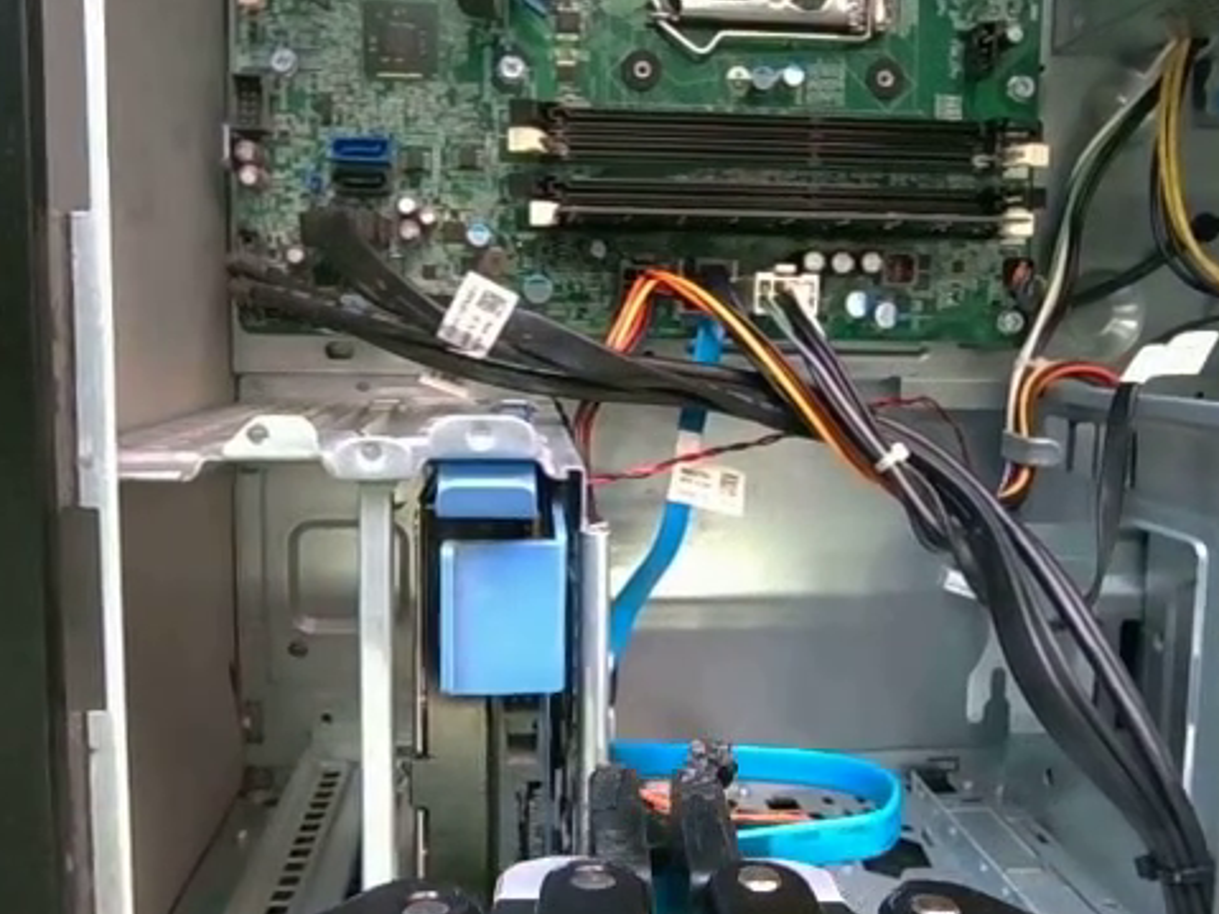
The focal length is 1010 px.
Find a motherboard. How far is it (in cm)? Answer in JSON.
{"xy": [581, 39], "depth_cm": 29.8}
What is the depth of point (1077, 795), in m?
0.298
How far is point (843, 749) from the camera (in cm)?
34.6
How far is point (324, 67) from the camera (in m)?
0.292
